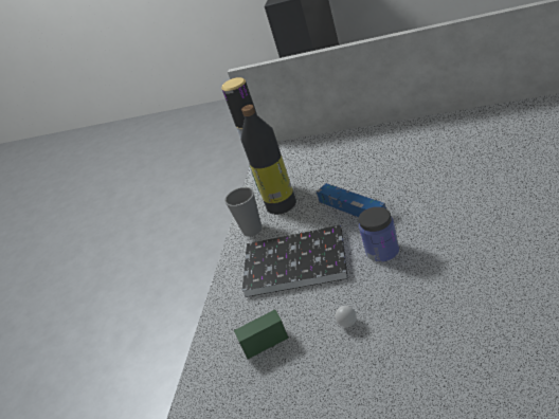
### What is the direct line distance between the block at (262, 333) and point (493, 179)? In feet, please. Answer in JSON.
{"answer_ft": 2.3}

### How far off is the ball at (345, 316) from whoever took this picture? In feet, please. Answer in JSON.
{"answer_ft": 3.7}

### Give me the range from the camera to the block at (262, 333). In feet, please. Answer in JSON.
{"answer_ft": 3.7}

